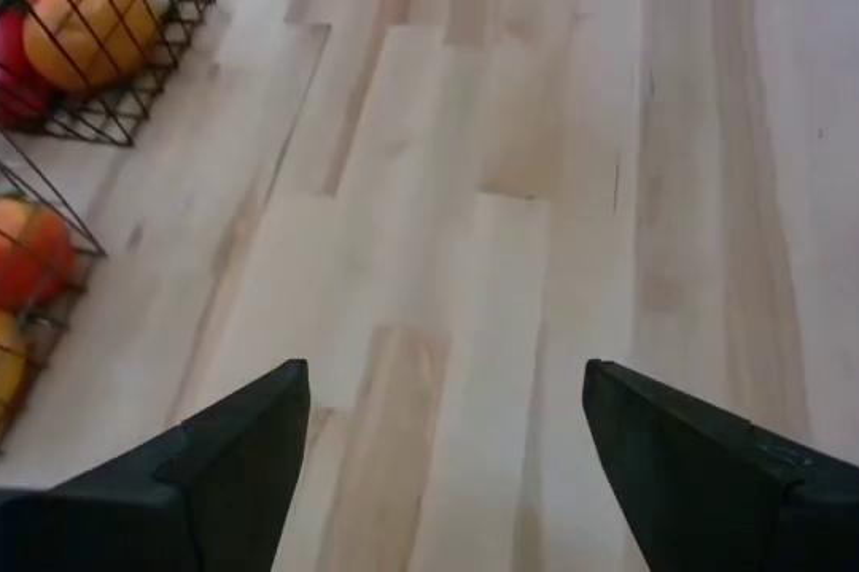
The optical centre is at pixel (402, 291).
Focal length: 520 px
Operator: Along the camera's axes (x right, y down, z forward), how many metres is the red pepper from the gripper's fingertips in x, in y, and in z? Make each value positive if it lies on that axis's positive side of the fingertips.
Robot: [-0.281, -0.164, 0.253]
